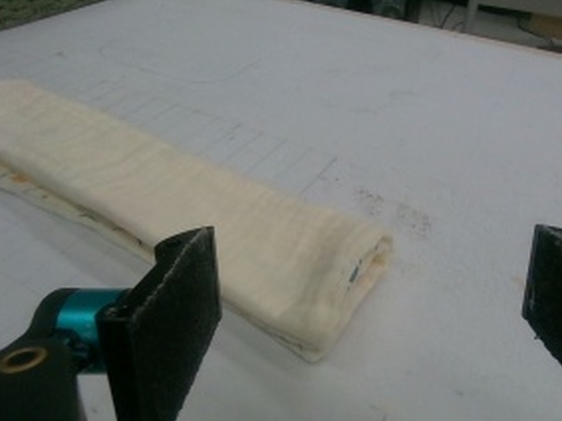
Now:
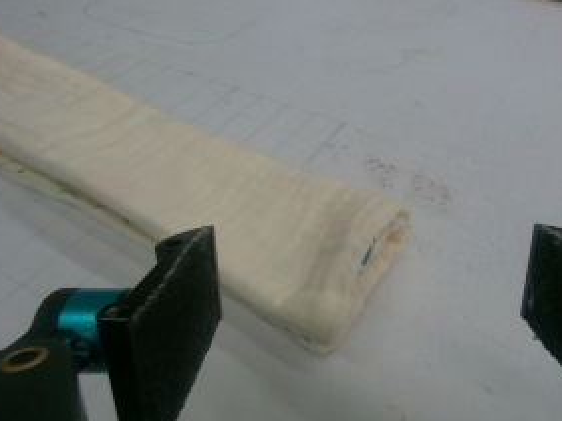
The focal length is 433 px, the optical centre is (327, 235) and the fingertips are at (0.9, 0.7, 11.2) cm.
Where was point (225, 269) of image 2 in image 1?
[228, 284]
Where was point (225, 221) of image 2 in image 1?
[229, 244]
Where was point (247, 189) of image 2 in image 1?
[249, 216]
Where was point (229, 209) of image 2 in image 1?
[233, 234]
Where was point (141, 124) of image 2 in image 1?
[155, 157]
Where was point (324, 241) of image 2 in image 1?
[317, 261]
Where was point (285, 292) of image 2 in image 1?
[282, 306]
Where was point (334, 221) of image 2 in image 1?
[326, 244]
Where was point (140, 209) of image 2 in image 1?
[154, 232]
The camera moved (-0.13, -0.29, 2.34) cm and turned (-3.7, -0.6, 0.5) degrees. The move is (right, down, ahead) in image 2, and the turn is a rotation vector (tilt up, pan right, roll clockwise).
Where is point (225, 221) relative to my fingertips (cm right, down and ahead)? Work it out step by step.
Match in image 1: (229, 244)
Lens distortion: small
Corrected for the turn = (229, 244) rotated by (3.7, 0.6, -0.5) degrees = (234, 217)
Parallax in x = 234 - 225 = 9 px, too small to triangulate
Depth by eye ≈ 17.6 cm
Right of the camera = (x - centre x) · depth / focal length = (225 - 327) · 17.6 / 433 = -4.1 cm
Down from the camera = (y - centre y) · depth / focal length = (221 - 235) · 17.6 / 433 = -0.6 cm
From the fingertips = (right, down, depth) - fingertips = (-4.1, -0.6, 17.6) - (0.9, 0.7, 11.2) = (-5.0, -1.3, 6.4) cm
Between the fingers? no
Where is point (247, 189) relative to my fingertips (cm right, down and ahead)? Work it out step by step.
Match in image 1: (249, 216)
Lens distortion: small
Corrected for the turn = (249, 216) rotated by (3.7, 0.6, -0.5) degrees = (253, 189)
Parallax in x = 253 - 247 = 6 px, too small to triangulate
Depth by eye ≈ 18.9 cm
Right of the camera = (x - centre x) · depth / focal length = (247 - 327) · 18.9 / 433 = -3.5 cm
Down from the camera = (y - centre y) · depth / focal length = (189 - 235) · 18.9 / 433 = -2.0 cm
From the fingertips = (right, down, depth) - fingertips = (-3.5, -2.0, 18.9) - (0.9, 0.7, 11.2) = (-4.4, -2.7, 7.7) cm
Between the fingers? no
